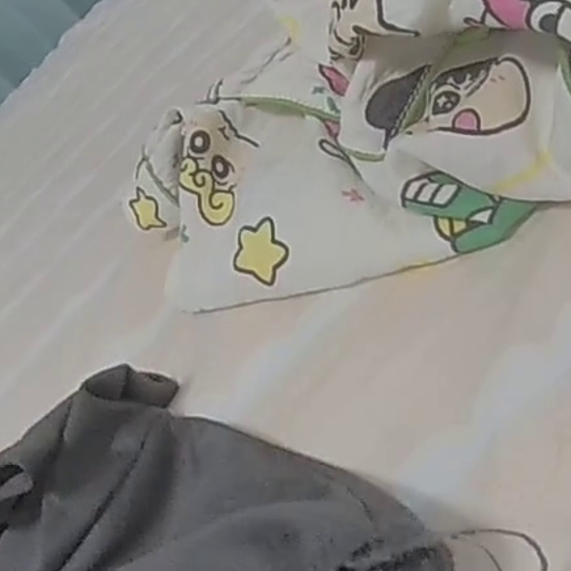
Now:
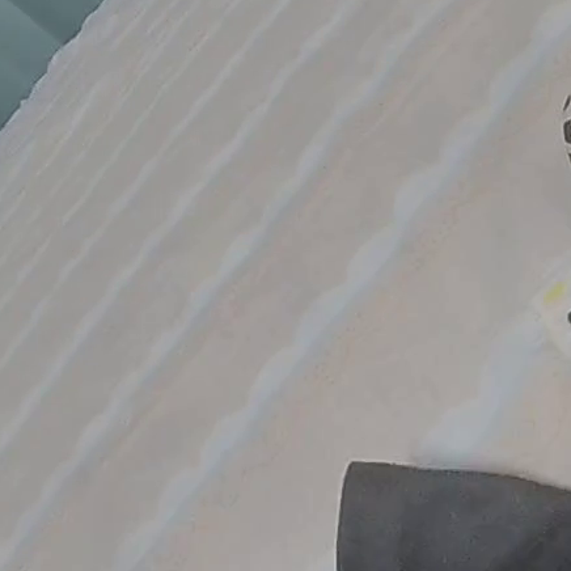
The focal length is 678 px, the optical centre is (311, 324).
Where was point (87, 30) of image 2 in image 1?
[85, 13]
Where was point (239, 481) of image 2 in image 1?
[26, 300]
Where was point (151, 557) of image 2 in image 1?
out of view
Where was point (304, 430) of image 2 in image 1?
[59, 273]
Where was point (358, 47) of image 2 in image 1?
[183, 58]
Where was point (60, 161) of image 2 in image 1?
[30, 116]
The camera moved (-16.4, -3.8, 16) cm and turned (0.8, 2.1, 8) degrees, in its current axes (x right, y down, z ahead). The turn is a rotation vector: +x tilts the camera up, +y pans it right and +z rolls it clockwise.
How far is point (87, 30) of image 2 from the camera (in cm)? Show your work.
Same point in image 1: (85, 13)
Lens distortion: too large to triangulate
Depth ≈ 81.0 cm
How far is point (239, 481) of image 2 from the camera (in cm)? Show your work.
Same point in image 1: (26, 300)
Lens distortion: too large to triangulate
Depth ≈ 23.3 cm
